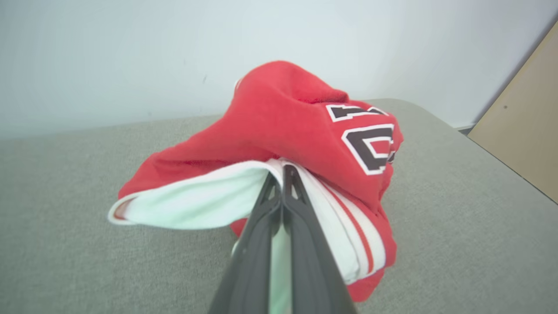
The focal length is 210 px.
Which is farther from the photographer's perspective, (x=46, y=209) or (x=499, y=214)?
(x=499, y=214)

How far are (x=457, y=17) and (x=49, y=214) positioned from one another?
91.6 centimetres

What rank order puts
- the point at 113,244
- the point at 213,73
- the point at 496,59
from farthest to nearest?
the point at 496,59
the point at 213,73
the point at 113,244

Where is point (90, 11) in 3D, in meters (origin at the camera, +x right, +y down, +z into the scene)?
(-0.317, -0.261, 0.330)

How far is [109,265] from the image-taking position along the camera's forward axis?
15.1 cm

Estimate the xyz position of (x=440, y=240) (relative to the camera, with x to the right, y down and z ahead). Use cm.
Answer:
(17.1, 7.9, 21.8)

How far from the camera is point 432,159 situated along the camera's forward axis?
1.025ft

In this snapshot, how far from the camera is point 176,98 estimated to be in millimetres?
481

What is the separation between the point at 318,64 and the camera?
53.5 cm

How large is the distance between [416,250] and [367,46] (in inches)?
20.80

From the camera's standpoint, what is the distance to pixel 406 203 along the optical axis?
9.52 inches

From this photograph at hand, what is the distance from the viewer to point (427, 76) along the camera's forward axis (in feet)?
2.228

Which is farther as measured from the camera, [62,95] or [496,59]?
[496,59]

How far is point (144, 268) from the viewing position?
0.505 feet

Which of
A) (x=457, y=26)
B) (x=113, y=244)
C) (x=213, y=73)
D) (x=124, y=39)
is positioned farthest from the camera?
(x=457, y=26)

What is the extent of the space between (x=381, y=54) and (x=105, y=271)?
70.0 cm

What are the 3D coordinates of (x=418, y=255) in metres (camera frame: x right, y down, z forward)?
(0.135, 0.086, 0.202)

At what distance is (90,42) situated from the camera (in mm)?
360

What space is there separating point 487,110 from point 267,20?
1133mm

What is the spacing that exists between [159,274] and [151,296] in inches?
0.57

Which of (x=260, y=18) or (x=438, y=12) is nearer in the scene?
(x=260, y=18)

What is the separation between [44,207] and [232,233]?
16.2cm

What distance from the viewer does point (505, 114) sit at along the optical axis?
90.6 cm
